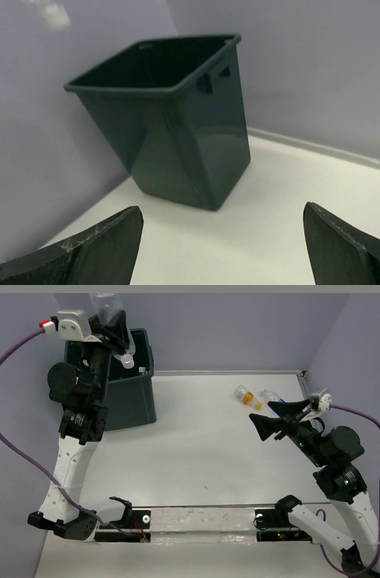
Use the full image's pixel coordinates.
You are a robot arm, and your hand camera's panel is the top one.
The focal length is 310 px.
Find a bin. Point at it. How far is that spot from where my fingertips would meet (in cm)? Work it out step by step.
Where the fingertips would meet: at (222, 209), depth ≈ 14.9 cm
Bin: at (174, 126), depth ≈ 57.2 cm
Ahead = object depth − fingertip depth = 57.2 − 14.9 = 42.3 cm
Right of the fingertips ≈ -10.4 cm
Down from the fingertips ≈ -10.1 cm
Total distance = √(ahead² + right² + down²) = √(42.3² + (-10.4)² + (-10.1)²) = 44.7 cm
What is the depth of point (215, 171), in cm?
69.0
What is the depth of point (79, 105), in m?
0.79
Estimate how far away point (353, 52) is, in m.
0.65
